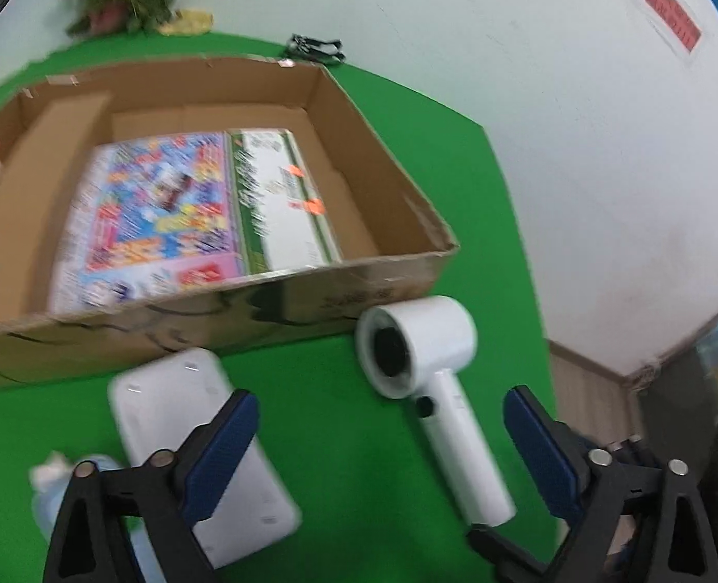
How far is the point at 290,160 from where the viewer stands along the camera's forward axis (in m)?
0.279

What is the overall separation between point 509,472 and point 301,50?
1.013m

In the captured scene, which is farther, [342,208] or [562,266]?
[562,266]

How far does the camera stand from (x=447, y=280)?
0.363 metres

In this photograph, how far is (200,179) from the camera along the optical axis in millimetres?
234

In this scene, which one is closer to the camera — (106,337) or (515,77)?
(106,337)

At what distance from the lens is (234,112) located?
0.389 metres

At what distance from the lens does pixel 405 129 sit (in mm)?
595

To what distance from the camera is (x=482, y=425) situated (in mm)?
267

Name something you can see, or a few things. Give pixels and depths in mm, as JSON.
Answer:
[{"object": "colourful board", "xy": [157, 210], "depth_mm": 204}]

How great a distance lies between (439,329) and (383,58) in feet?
3.002

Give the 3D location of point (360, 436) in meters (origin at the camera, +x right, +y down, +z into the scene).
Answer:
(0.000, 0.106, 0.216)

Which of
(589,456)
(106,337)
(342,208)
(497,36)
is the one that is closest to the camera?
(589,456)

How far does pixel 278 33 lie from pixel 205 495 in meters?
1.124

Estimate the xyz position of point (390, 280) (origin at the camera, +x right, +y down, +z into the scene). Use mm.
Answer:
(20, -7, 207)

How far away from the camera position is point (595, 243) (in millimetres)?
1026

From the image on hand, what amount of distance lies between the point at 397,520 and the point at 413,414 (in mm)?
89

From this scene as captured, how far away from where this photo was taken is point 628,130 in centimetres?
66.7
